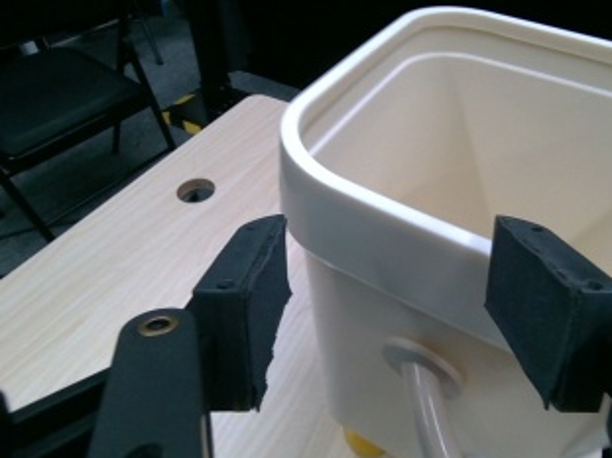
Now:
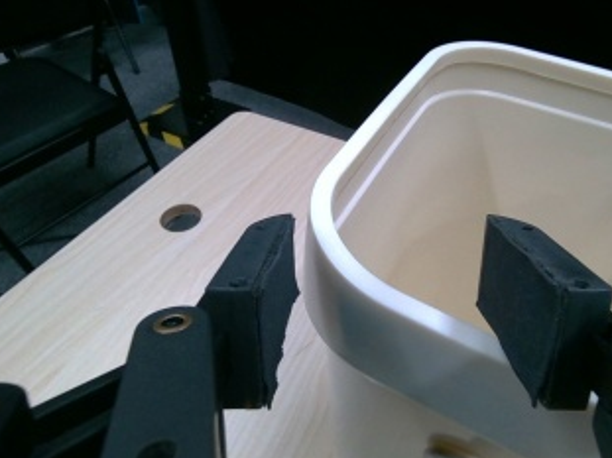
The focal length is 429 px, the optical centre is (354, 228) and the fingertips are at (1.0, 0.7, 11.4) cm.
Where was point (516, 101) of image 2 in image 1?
[487, 62]
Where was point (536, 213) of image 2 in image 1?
[511, 169]
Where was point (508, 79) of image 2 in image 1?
[479, 42]
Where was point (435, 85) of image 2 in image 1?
[410, 48]
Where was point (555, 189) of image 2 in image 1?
[525, 144]
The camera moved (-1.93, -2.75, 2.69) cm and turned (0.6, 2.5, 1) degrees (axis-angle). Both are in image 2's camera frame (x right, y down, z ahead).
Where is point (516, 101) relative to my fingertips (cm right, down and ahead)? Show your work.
Same point in image 1: (487, 62)
Lens distortion: small
With the camera's turn undone = (487, 62) rotated by (-0.6, -2.5, -1) degrees = (463, 67)
Shift in x = 463 - 516 = -53 px
Pixels from centre = 463 - 354 = 109 px
Depth = (focal length * move right - pixels from centre * move ahead) / shift = (429 * (-1.93) - 109 * 2.69) / (-53) = (-827.97 - 293.21) / (-53) = -1121.18 / (-53) = 21.2 cm
Right of the camera = (x - centre x) * depth / focal length = (516 - 354) * 21.2 / 429 = 8.0 cm
Down from the camera = (y - centre y) * depth / focal length = (101 - 228) * 21.2 / 429 = -6.3 cm
Offset = (right, down, depth) - fingertips = (8.0, -6.3, 21.2) - (1.0, 0.7, 11.4) = (7.0, -7.0, 9.8) cm
Between the fingers? no
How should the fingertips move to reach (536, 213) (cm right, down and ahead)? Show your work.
Same point in image 1: (511, 169)
Lens distortion: small
With the camera's turn undone = (511, 169) rotated by (-0.6, -2.5, -1) degrees = (489, 172)
Shift in x = 489 - 536 = -47 px
Pixels from centre = 489 - 354 = 135 px
Depth = (focal length * move right - pixels from centre * move ahead) / shift = (429 * (-1.93) - 135 * 2.69) / (-47) = (-827.97 - 363.15) / (-47) = -1191.12 / (-47) = 25.3 cm
Right of the camera = (x - centre x) * depth / focal length = (536 - 354) * 25.3 / 429 = 10.7 cm
Down from the camera = (y - centre y) * depth / focal length = (213 - 228) * 25.3 / 429 = -0.9 cm
Offset = (right, down, depth) - fingertips = (10.7, -0.9, 25.3) - (1.0, 0.7, 11.4) = (9.7, -1.6, 13.9) cm
Between the fingers? no
